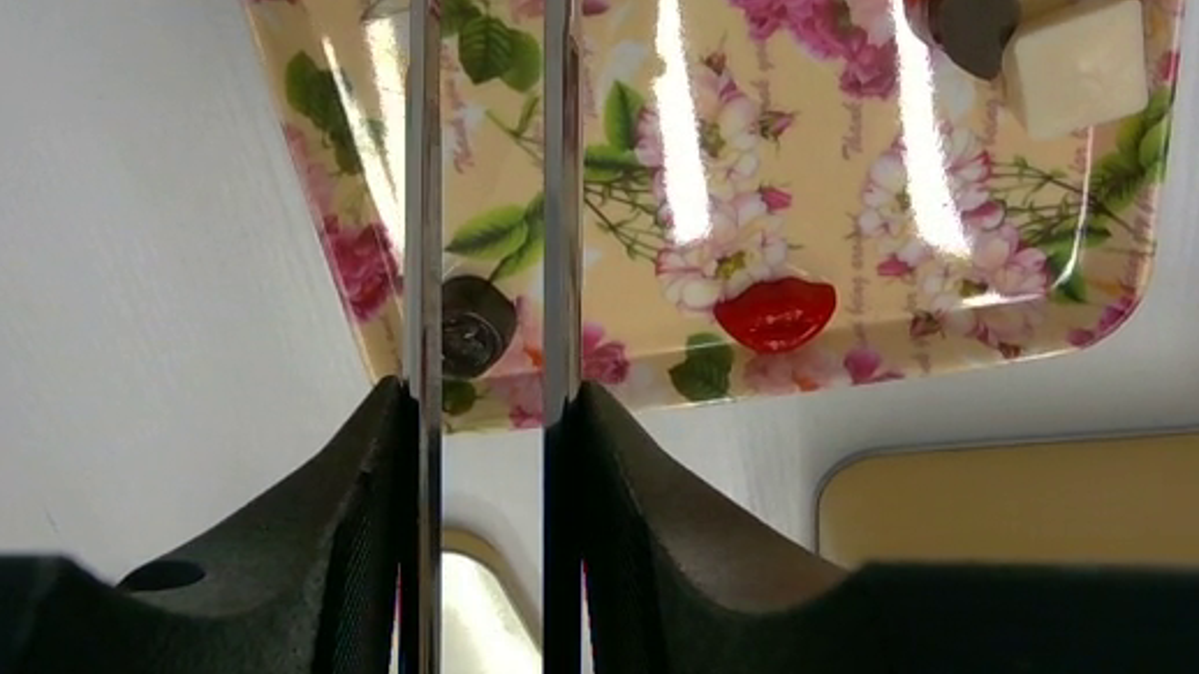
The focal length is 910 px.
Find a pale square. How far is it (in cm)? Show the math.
Location: (1077, 66)
Edges: (1059, 7), (1096, 124)
Apparent size = sqrt((1096 - 1059)^2 + (124 - 7)^2) = 123 px
Real size ≈ 2.9 cm
Distance = focal length * real size / apparent size = 910 * 2.9 / 123 = 21.5 cm
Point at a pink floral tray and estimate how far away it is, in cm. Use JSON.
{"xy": [788, 77], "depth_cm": 22.8}
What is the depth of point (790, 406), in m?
0.279
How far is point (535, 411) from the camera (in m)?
0.270
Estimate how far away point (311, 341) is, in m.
0.281
